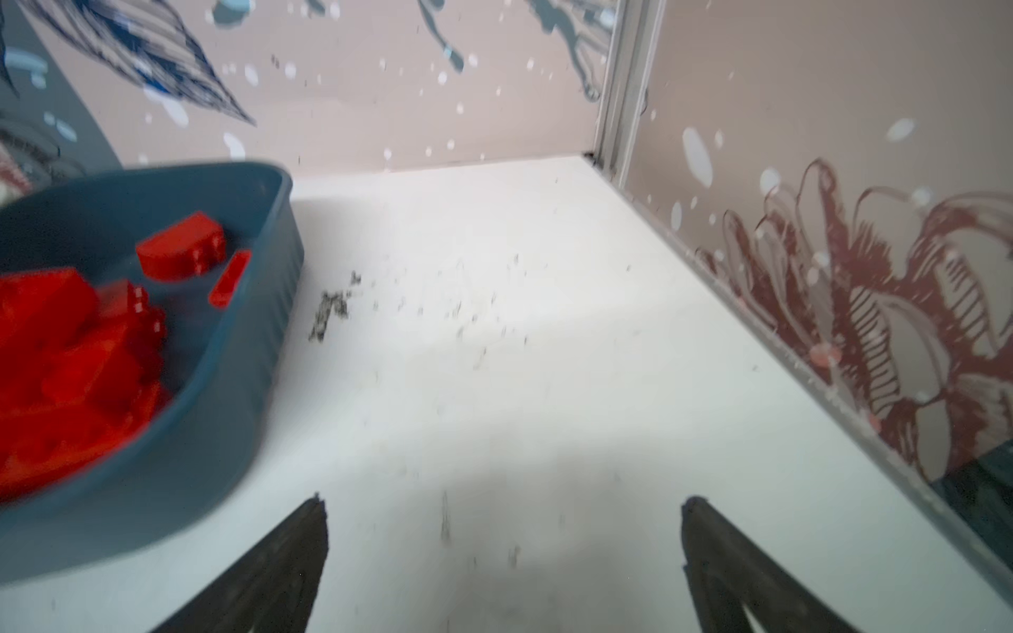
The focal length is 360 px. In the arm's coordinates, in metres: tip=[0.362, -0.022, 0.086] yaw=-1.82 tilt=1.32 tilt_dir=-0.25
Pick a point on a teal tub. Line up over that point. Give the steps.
Teal tub: pixel (219, 438)
Going straight down, the gripper lands at: (500, 592)
Gap right in the image ≈ -0.117 m
Gap up in the image ≈ 0.040 m
Image right, in the arm's axes = (cos(yaw), sin(yaw)) = (cos(-1.82), sin(-1.82)) = (-0.247, -0.969)
Image up, in the arm's axes = (-sin(yaw), cos(yaw)) = (0.969, -0.247)
Move = gap right * image right + gap up * image up = -0.117 * (-0.247, -0.969) + 0.040 * (0.969, -0.247) = (0.068, 0.103) m
Target = tip + move = (0.362, -0.022) + (0.068, 0.103) = (0.430, 0.081) m
Distance to move = sqrt(0.068^2 + 0.103^2) = 0.123 m
Lined up already (within 0.02 m)? 0.123 >= 0.02, so no
